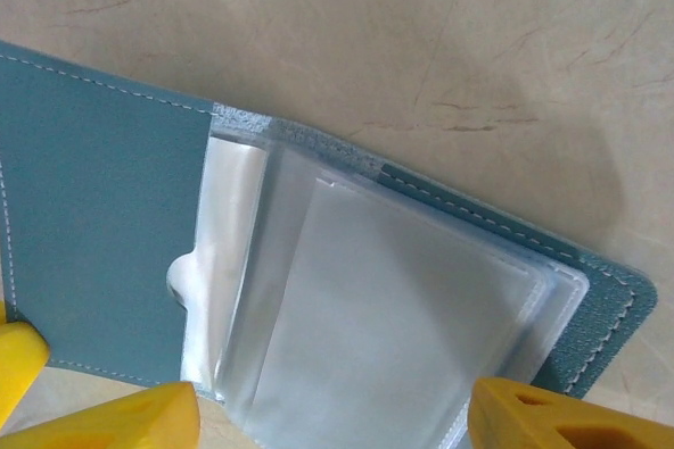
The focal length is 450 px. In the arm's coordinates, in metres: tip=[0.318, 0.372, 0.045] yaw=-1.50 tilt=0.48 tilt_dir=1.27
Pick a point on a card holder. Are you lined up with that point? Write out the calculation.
Card holder: at (348, 289)
Spot straight below the gripper: (368, 355)
Gap right in the picture ≈ -0.005 m
Gap up in the picture ≈ 0.017 m
Picture right, in the arm's axes = (cos(yaw), sin(yaw)) = (cos(-1.50), sin(-1.50)) = (0.071, -0.997)
Picture up, in the arm's axes = (-sin(yaw), cos(yaw)) = (0.997, 0.071)
Move = gap right · picture right + gap up · picture up = -0.005 · (0.071, -0.997) + 0.017 · (0.997, 0.071) = (0.017, 0.006) m
Goal = tip + move = (0.318, 0.372) + (0.017, 0.006) = (0.335, 0.378) m
Length of the move = √(0.017² + 0.006²) = 0.018 m
Lined up (within 0.02 m)? 0.018 < 0.02, so yes
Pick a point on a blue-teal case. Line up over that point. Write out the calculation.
Blue-teal case: at (96, 152)
Spot straight below the gripper: (368, 355)
Gap right in the picture ≈ -0.067 m
Gap up in the picture ≈ 0.050 m
Picture right, in the arm's axes = (cos(yaw), sin(yaw)) = (cos(-1.50), sin(-1.50)) = (0.071, -0.997)
Picture up, in the arm's axes = (-sin(yaw), cos(yaw)) = (0.997, 0.071)
Move = gap right · picture right + gap up · picture up = -0.067 · (0.071, -0.997) + 0.050 · (0.997, 0.071) = (0.045, 0.070) m
Goal = tip + move = (0.318, 0.372) + (0.045, 0.070) = (0.363, 0.442) m
Length of the move = √(0.045² + 0.070²) = 0.083 m
Lined up before the move (within 0.02 m)? 0.083 ≥ 0.02, so no
